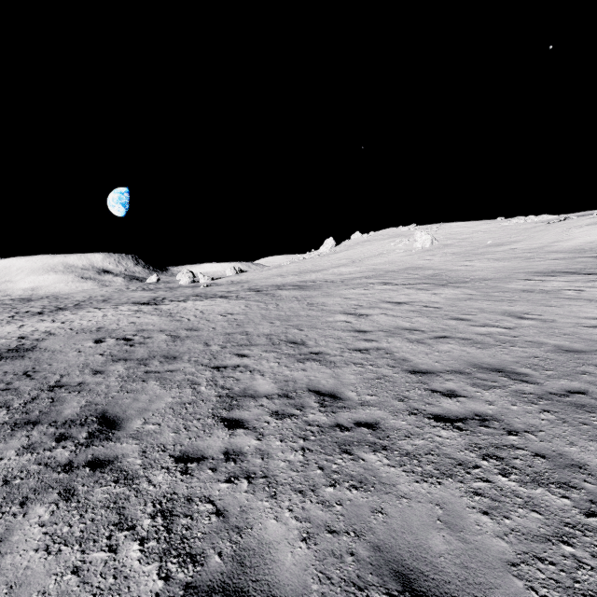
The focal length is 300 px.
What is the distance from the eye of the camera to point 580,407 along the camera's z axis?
5.04m

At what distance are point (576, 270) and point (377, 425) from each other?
22378 millimetres

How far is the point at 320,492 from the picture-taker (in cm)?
352

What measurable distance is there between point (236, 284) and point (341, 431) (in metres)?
39.1

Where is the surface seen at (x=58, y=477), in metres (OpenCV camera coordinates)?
(-3.31, 2.46, 4.11)

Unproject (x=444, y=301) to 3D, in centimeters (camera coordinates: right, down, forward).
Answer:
(731, 16, 1494)

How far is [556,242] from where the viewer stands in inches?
1153

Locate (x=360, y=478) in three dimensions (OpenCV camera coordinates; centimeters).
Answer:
(77, 225, 371)

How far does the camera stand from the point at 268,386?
6.81 meters

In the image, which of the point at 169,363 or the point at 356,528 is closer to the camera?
the point at 356,528

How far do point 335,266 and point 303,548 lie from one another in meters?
42.9

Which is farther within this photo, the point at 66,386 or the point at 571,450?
the point at 66,386

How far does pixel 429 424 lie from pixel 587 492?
6.13ft

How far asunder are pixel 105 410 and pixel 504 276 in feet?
74.8

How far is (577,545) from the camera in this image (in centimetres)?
270

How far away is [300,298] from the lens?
20.3m

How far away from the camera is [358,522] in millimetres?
3082

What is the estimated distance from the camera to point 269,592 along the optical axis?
2.47 m

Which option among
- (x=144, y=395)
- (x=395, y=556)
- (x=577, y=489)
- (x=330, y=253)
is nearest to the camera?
(x=395, y=556)

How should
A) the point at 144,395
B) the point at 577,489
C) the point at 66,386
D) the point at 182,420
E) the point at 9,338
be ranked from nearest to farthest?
the point at 577,489, the point at 182,420, the point at 144,395, the point at 66,386, the point at 9,338

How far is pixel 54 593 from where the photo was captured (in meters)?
2.57

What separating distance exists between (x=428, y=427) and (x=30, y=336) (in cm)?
1895

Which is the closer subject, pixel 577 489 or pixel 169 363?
pixel 577 489
